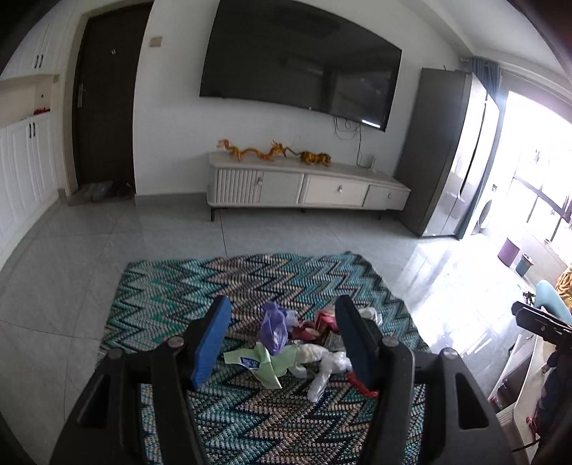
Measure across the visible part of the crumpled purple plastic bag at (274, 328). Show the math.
Physical size ≈ 3.7 cm
Opposite edges: (260, 327), (288, 330)
Size in the image = √((288 - 260)² + (330 - 327)²) = 28 px
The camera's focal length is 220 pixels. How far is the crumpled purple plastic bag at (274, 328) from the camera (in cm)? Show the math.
Depth = focal length · physical size / size in the image = 220 · 3.7 / 28 = 29.1 cm
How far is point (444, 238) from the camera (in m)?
2.037
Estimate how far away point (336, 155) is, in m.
1.770
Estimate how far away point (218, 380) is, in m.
0.253
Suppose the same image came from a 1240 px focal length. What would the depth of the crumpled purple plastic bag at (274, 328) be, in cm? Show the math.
Depth = focal length · physical size / size in the image = 1240 · 3.7 / 28 = 163.9 cm
